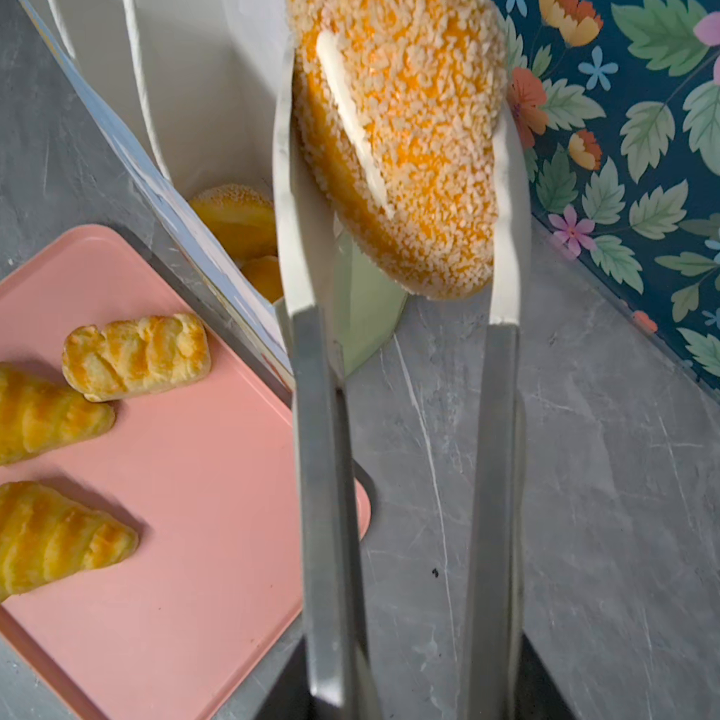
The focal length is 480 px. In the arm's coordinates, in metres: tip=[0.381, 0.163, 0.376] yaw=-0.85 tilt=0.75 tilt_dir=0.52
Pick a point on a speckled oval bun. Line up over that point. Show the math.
Speckled oval bun: pixel (412, 28)
Where the gripper would land: (332, 548)
Gap right in the image: about -0.004 m
Gap up in the image: about 0.111 m
Image right, in the arm's axes = (cos(yaw), sin(yaw)) = (cos(-0.85), sin(-0.85)) = (0.660, -0.751)
Image up, in the arm's axes = (-sin(yaw), cos(yaw)) = (0.751, 0.660)
Move = gap right * image right + gap up * image up = -0.004 * (0.660, -0.751) + 0.111 * (0.751, 0.660) = (0.081, 0.076) m
Goal = tip + move = (0.381, 0.163) + (0.081, 0.076) = (0.462, 0.239) m
Length of the move = sqrt(0.081^2 + 0.076^2) = 0.111 m
Lined up before moving (within 0.02 m)? 0.111 >= 0.02, so no
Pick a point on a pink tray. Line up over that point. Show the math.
Pink tray: pixel (145, 637)
Where the gripper would land: (332, 548)
Gap right in the image: about -0.152 m
Gap up in the image: about -0.064 m
Image right, in the arm's axes = (cos(yaw), sin(yaw)) = (cos(-0.85), sin(-0.85)) = (0.660, -0.751)
Image up, in the arm's axes = (-sin(yaw), cos(yaw)) = (0.751, 0.660)
Move = gap right * image right + gap up * image up = -0.152 * (0.660, -0.751) + (-0.064) * (0.751, 0.660) = (-0.148, 0.072) m
Goal = tip + move = (0.381, 0.163) + (-0.148, 0.072) = (0.233, 0.235) m
Length of the move = sqrt((-0.148)^2 + 0.072^2) = 0.165 m
Lined up before moving (within 0.02 m)? 0.165 >= 0.02, so no
